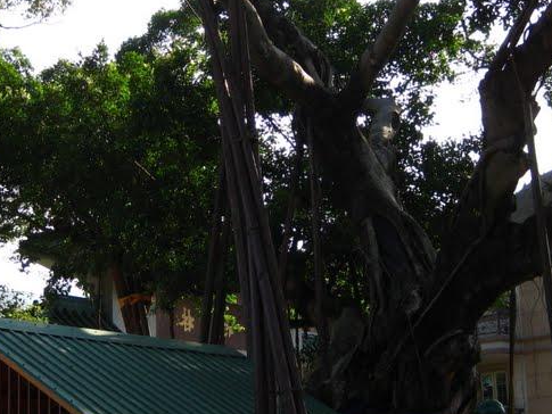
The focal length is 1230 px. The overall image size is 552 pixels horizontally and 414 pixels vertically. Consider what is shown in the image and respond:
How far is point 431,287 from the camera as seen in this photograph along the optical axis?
13443mm

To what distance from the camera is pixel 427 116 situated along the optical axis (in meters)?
18.1

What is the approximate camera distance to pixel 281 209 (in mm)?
17121

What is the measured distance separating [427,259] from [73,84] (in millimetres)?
7676

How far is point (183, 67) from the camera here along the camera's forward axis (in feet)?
59.5

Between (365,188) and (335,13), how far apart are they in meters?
4.89

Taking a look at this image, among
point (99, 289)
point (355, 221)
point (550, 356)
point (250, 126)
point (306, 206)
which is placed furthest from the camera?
point (550, 356)

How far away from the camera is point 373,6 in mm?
18393

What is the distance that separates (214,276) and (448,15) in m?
6.12

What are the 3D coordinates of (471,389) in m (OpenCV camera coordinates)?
(2.16, 2.01, 13.75)

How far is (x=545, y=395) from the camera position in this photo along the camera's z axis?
96.2 ft

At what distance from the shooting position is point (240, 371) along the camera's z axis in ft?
40.8

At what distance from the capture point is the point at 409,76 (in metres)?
18.0

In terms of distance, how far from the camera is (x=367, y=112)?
16.3m

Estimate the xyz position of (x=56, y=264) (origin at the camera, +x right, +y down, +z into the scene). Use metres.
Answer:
(-3.59, 0.94, 19.98)

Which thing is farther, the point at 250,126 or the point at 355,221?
the point at 355,221

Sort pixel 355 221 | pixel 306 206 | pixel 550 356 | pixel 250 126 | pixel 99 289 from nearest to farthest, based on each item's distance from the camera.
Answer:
pixel 250 126 → pixel 355 221 → pixel 306 206 → pixel 99 289 → pixel 550 356

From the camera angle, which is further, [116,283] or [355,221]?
[116,283]

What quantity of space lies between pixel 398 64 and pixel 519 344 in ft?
43.3

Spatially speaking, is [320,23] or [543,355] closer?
[320,23]

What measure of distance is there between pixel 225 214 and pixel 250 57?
2755 millimetres

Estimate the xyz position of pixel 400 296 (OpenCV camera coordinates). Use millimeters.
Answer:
(1374, 990, 13754)

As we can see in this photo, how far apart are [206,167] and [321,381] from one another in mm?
4904
